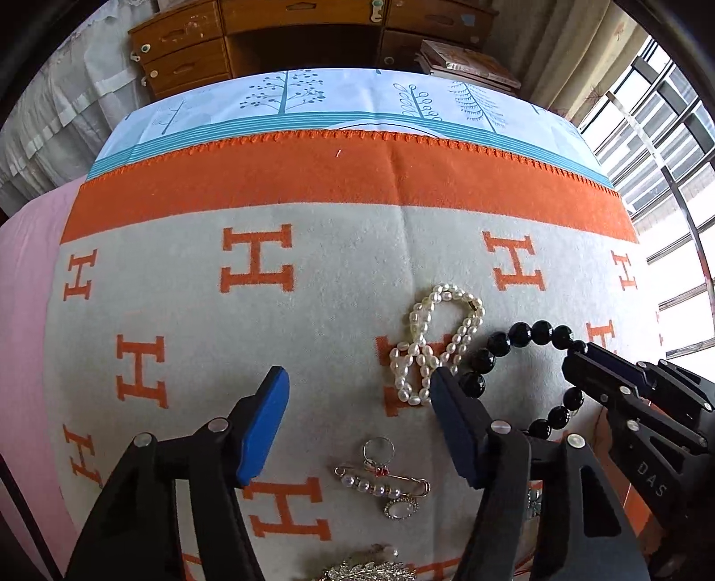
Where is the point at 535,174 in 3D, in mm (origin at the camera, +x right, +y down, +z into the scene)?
(172, -124, 202)

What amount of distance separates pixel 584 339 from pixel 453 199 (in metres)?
0.153

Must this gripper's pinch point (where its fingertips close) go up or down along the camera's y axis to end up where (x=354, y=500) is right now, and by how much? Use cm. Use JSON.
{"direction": "down", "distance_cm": 7.4}

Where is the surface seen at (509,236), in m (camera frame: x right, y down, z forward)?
(0.113, -0.049, 0.176)

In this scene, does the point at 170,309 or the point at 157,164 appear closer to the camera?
the point at 170,309

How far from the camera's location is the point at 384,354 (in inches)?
5.80

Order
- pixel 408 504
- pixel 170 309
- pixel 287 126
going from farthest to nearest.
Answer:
pixel 287 126
pixel 170 309
pixel 408 504

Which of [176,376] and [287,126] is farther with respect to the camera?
[287,126]

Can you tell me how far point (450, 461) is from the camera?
13.2 centimetres

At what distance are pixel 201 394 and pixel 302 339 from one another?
0.068m

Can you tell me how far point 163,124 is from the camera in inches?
7.53

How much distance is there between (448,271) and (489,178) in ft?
0.336

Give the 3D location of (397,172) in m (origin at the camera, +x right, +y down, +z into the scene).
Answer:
(0.031, -0.094, 0.183)

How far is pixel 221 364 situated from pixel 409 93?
296 millimetres

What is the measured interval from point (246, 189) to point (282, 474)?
182mm

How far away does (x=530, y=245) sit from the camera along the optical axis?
0.177 m

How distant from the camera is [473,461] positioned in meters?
0.064

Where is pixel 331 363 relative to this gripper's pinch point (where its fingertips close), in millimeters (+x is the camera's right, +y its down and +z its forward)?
(-13, -2, 13)

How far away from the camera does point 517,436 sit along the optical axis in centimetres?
6.6

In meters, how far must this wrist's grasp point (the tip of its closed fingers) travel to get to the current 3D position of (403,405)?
0.035

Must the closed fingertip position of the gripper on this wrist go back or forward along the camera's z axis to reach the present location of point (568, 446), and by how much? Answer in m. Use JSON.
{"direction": "back", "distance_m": 0.074}

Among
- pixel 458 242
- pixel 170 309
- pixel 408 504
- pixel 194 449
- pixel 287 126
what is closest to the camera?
pixel 194 449

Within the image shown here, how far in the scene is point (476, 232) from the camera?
6.85 inches

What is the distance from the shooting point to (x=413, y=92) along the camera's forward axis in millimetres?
223

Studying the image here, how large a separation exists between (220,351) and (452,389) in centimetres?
12.1

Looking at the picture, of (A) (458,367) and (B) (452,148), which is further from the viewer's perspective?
(B) (452,148)

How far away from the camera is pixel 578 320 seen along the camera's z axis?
0.164 m
